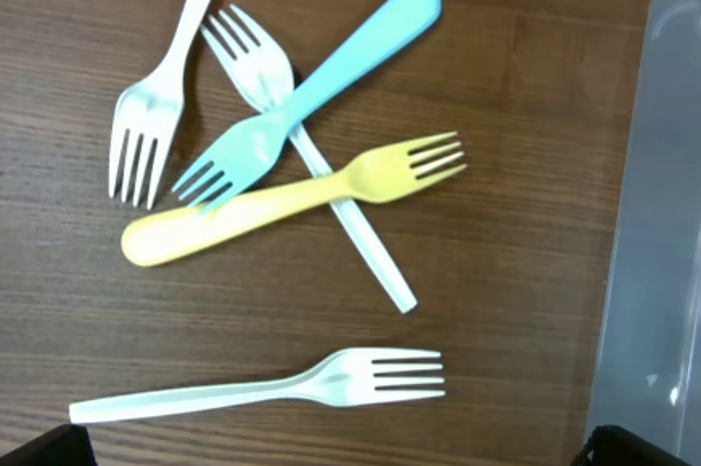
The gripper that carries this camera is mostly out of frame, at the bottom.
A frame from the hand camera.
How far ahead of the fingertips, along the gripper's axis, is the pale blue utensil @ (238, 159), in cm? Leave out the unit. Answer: 15.7
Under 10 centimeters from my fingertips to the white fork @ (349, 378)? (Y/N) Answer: N
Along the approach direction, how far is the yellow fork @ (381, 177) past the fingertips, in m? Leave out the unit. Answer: 0.164
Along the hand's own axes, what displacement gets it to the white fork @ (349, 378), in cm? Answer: 0.3 to the right / 8.0 down / 12.3 forward
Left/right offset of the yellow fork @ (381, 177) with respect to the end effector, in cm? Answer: 1.8 to the right
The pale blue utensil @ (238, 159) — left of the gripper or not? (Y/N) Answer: Y
